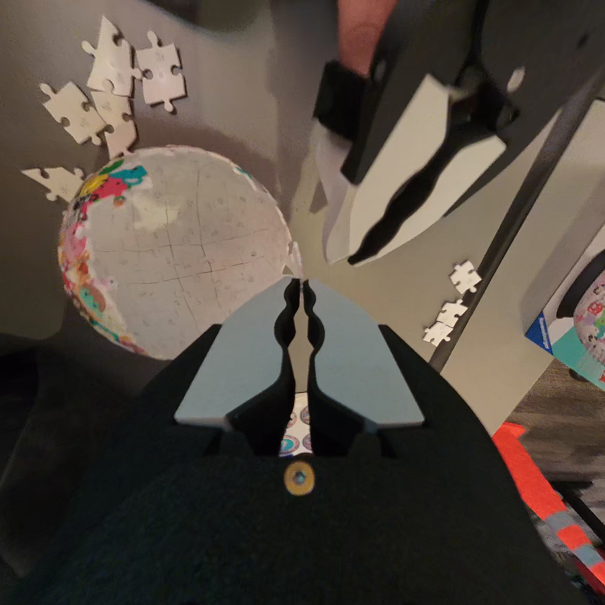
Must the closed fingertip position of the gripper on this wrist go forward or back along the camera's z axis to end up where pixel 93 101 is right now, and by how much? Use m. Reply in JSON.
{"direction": "forward", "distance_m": 0.032}

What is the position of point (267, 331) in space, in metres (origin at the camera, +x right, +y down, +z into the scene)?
(-0.013, 0.010, 0.091)

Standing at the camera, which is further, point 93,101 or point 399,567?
point 93,101

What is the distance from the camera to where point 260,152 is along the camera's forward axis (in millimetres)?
200

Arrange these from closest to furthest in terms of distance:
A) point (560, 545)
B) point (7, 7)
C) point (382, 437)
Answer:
point (382, 437) < point (7, 7) < point (560, 545)

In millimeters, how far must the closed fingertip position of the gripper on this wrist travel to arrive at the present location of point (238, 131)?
137

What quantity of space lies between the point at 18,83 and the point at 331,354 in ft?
0.876

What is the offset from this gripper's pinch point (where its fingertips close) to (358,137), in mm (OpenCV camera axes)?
(22, -54, -44)

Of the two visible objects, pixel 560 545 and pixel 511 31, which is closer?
pixel 511 31

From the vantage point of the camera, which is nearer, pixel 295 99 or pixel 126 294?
pixel 126 294

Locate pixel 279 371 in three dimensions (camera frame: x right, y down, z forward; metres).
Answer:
(-0.007, 0.021, 0.075)

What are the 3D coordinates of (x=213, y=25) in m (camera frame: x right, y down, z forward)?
(-0.058, -0.178, 0.163)

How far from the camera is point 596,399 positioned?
59.30 inches

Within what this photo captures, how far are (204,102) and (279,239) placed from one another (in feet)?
0.424

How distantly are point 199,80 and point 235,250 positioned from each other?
0.144 metres

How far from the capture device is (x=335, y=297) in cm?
11.0

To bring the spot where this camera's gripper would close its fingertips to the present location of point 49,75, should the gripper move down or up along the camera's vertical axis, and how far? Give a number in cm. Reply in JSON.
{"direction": "up", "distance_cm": 13.9}

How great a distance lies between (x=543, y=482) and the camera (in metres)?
1.284

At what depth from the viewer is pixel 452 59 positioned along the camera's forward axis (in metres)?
0.082

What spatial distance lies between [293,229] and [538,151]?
0.221 metres

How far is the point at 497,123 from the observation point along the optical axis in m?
0.107

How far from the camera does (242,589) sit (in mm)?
37

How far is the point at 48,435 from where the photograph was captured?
0.737ft

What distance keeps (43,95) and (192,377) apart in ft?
0.774

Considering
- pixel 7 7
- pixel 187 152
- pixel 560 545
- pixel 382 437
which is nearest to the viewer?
pixel 382 437

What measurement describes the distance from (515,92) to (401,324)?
8.92 inches

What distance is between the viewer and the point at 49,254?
0.219 m
